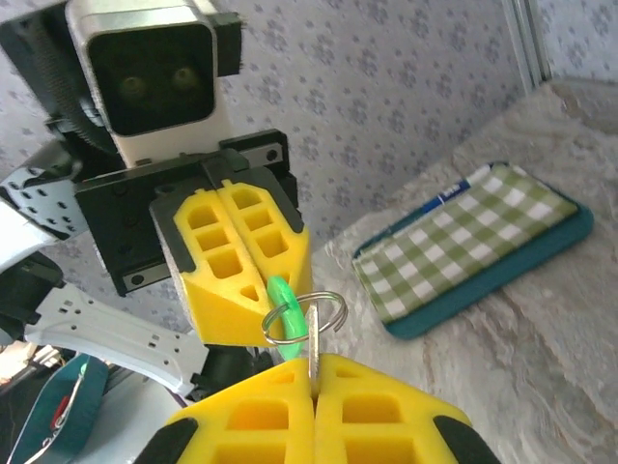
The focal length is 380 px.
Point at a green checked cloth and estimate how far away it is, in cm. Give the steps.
Pixel: (507, 208)
Edge pixels: (369, 292), (542, 184)
Span in the image = √((542 - 369)² + (292 - 184)²) = 204 px
Physical span ≈ 29.6 cm
Depth = focal length × physical span / span in the image = 380 × 29.6 / 204 = 55.1 cm
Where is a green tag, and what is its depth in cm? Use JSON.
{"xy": [280, 292], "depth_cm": 11.6}
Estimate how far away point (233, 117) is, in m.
0.658
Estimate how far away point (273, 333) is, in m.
0.124
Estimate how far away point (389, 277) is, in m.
0.595
